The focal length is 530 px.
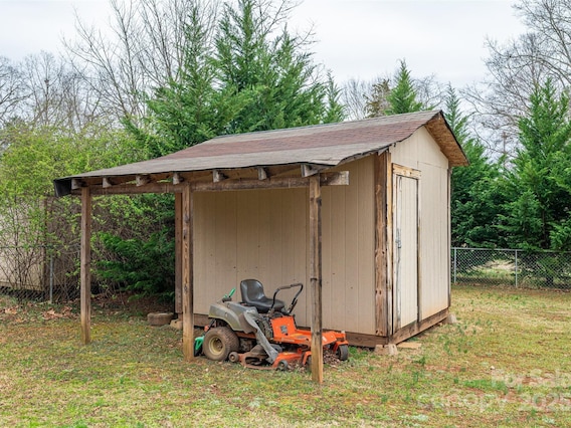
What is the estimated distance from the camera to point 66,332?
717 centimetres

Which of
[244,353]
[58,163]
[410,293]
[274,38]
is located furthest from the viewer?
[274,38]

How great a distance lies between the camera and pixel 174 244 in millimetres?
8507

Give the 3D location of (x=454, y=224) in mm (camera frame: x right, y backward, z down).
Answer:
(4412, -13793, 275)

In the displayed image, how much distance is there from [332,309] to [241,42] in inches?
333

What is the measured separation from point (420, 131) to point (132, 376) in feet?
15.8

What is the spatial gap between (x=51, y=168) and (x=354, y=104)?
20.8 metres

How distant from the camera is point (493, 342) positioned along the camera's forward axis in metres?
6.84

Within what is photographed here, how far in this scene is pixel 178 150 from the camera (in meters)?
9.47

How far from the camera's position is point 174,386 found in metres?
4.70

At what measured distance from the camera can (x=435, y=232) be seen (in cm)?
782

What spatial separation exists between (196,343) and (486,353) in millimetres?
3383

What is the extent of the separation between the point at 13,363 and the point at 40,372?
1.94ft

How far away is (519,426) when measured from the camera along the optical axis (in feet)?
12.5

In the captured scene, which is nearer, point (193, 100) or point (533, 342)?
point (533, 342)

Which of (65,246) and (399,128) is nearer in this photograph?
(399,128)

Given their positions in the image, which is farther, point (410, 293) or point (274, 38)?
point (274, 38)

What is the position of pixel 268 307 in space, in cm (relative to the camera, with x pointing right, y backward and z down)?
(-18, -576, 103)

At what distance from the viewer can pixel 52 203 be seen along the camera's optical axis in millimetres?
8825

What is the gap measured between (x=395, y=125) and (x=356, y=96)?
70.2 feet

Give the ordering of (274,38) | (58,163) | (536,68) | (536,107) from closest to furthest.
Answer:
1. (58,163)
2. (536,107)
3. (274,38)
4. (536,68)

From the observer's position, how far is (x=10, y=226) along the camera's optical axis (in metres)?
8.86

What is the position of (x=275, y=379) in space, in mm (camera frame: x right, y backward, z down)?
(-90, -4933, 1553)
